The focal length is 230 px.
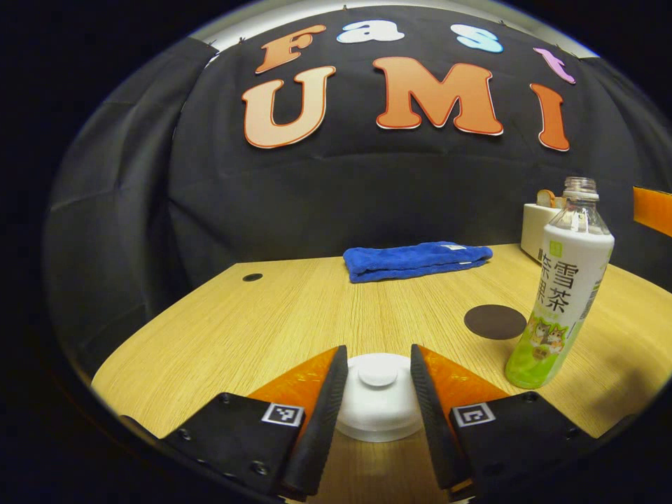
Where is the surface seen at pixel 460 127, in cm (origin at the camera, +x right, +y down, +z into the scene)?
(30.8, -37.8, 43.4)

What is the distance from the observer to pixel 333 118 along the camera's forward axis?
1.706 ft

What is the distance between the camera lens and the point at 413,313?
339 mm

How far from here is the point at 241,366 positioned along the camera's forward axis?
0.824 feet

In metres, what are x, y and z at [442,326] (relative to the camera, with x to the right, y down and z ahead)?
(0.153, 0.127, 0.287)

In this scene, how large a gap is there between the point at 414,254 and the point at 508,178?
38.5 cm

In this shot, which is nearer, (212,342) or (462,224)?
(212,342)

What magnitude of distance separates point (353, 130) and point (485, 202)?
0.43m

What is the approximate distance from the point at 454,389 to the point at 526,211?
2.064ft

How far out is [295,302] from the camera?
44.6 cm

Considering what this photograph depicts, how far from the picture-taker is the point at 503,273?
40.1 centimetres

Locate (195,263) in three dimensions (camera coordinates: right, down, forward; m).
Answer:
(-0.561, 0.048, 0.763)

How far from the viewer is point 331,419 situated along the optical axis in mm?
77

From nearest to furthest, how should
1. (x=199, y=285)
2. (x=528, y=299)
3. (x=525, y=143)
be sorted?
(x=528, y=299)
(x=525, y=143)
(x=199, y=285)

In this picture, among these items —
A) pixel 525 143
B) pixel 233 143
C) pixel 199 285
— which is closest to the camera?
pixel 525 143

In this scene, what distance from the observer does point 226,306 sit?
439mm

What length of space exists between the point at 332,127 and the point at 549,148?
67.6cm

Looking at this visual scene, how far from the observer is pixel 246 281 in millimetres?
587

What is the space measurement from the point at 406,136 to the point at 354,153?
0.15 m

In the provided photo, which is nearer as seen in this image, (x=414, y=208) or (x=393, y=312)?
(x=393, y=312)

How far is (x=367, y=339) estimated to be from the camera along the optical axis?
29.4 centimetres

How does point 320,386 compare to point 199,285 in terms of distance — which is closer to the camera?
point 320,386

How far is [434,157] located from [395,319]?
18.40 inches
